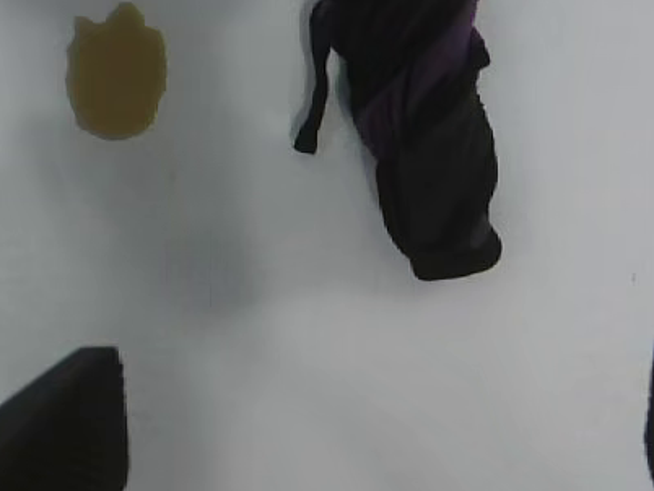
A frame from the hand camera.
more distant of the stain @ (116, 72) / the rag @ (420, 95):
the stain
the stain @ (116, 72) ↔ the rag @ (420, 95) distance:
11.7 cm
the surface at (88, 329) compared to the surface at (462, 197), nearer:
the surface at (462, 197)
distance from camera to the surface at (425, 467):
27.5 cm
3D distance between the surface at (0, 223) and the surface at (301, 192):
11.7 cm
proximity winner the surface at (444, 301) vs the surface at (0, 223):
the surface at (444, 301)
